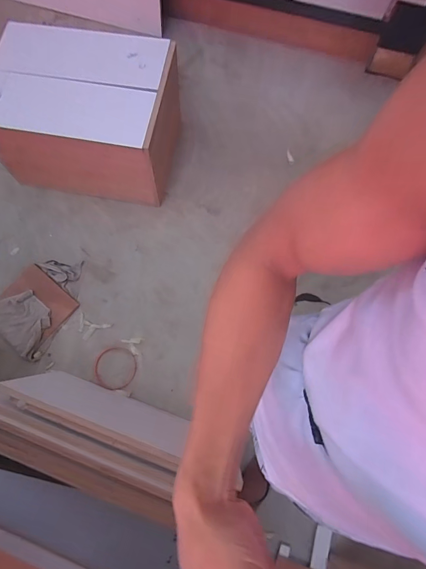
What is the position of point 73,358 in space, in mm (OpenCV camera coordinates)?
(-572, 302, 1340)

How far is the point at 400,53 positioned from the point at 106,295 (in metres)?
1.930

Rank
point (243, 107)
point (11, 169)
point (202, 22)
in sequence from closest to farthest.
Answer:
point (11, 169) < point (243, 107) < point (202, 22)

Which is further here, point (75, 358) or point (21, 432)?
point (75, 358)

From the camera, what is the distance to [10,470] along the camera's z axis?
37.14 inches

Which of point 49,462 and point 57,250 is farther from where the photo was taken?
point 57,250

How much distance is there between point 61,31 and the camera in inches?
52.38

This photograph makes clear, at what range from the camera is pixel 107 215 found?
4.989 ft

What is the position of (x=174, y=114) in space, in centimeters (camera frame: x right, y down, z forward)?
(-20.5, -87.7, 174.3)

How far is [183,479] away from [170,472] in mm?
690

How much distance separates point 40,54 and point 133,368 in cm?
130.5

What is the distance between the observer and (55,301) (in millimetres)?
1383

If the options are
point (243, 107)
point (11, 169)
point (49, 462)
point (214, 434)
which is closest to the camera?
point (214, 434)

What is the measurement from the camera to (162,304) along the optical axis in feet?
4.651

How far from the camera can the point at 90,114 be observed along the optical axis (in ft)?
4.325

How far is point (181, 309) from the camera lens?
4.637 feet

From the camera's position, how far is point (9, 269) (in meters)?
1.473

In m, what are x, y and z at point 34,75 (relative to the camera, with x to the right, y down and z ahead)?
(-0.714, -0.831, 1.303)

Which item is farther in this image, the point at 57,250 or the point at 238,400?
the point at 57,250

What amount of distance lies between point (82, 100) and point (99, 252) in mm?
604

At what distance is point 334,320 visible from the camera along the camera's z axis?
0.366 metres

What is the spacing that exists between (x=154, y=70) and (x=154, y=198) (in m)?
0.496

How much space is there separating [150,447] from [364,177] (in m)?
0.884
